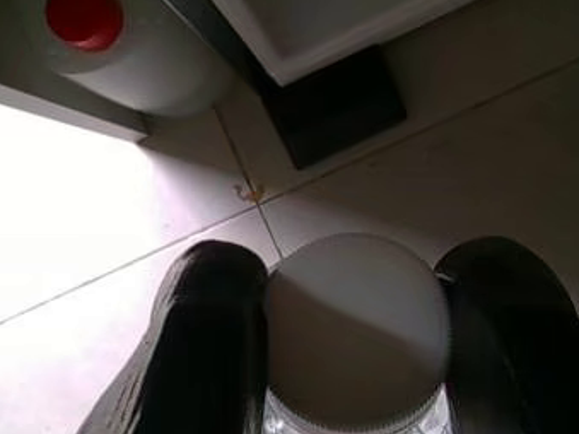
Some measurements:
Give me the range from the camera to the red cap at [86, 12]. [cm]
42.4 cm
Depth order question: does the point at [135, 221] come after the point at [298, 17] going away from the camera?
yep
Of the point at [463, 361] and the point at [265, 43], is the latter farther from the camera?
yep
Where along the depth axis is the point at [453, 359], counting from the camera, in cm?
8.6 cm
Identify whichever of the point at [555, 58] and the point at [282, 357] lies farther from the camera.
the point at [555, 58]
